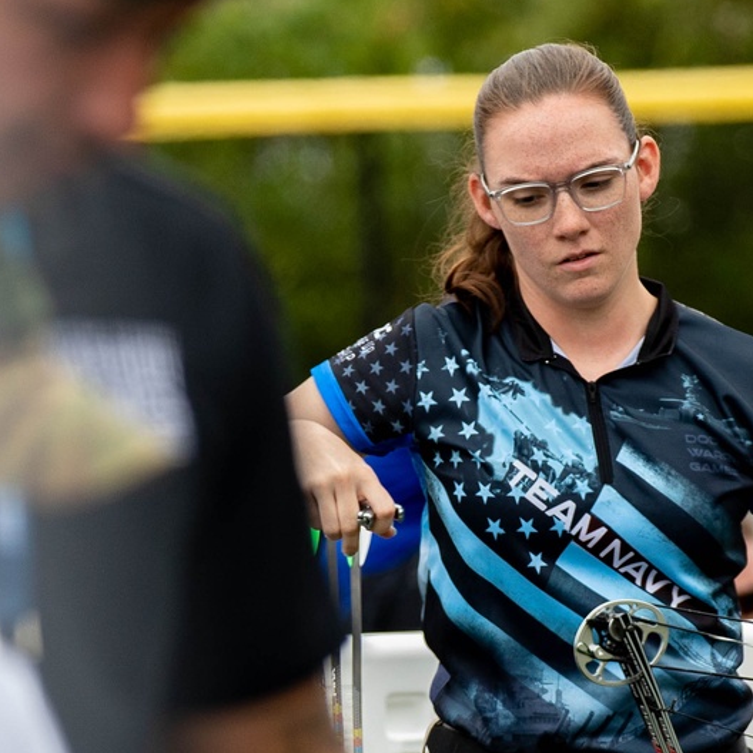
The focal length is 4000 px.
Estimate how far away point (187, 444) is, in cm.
248.3
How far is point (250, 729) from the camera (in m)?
2.584
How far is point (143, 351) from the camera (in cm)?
246.3
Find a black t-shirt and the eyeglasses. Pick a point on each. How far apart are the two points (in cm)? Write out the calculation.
Black t-shirt: at (180, 534), depth ≈ 250.2 cm
Eyeglasses: at (549, 193), depth ≈ 406.3 cm
Gap in the image plane ≈ 51.2 cm
Depth gap = 406.3 - 250.2 = 156.1 cm
Distance = √(gap in the image plane² + depth gap²) = √(51.2² + 156.1²) = 164.3 cm
